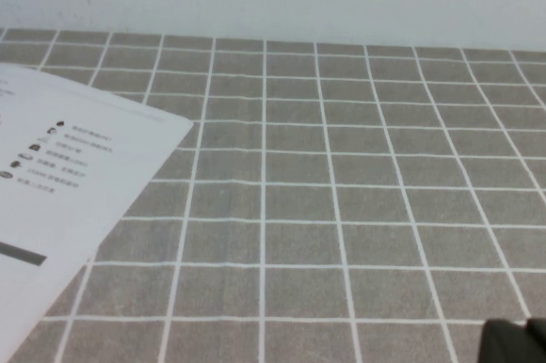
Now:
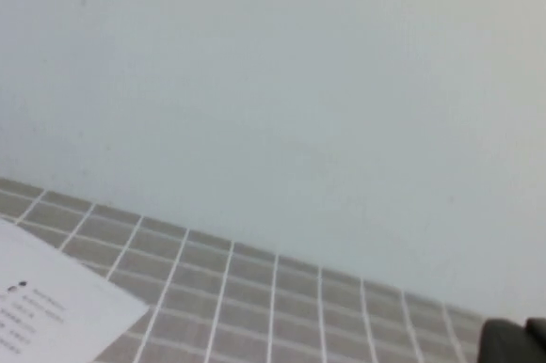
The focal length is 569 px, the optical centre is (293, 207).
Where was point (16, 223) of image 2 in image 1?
[39, 69]
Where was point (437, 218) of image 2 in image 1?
out of view
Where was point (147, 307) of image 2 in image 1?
[192, 123]
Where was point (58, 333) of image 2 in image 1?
[110, 161]
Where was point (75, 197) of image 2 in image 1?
[90, 33]
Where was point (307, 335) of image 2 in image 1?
[362, 113]
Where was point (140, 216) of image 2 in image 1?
[161, 36]
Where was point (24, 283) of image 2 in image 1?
[61, 123]
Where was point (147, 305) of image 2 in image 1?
[191, 120]
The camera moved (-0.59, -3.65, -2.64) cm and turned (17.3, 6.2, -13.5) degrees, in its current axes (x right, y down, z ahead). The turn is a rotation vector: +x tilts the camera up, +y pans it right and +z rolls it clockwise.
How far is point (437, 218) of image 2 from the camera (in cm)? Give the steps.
Match in image 1: out of view, so can't triangulate
Depth by eye ~ 58.7 cm
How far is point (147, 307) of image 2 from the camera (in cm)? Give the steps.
Match in image 1: (192, 123)
Lens distortion: small
With the camera's turn undone = (192, 123) rotated by (-17.3, -6.2, 13.5) degrees = (130, 265)
Disparity in y = 265 - 307 = -42 px
Pixels from centre = 265 - 207 = 58 px
Depth = (focal length * move down - pixels from centre * move ahead) / disparity = (569 * (-3.65) - 58 * (-2.64)) / (-42) = (-2076.85 - (-153.12)) / (-42) = -1923.73 / (-42) = 45.8 cm
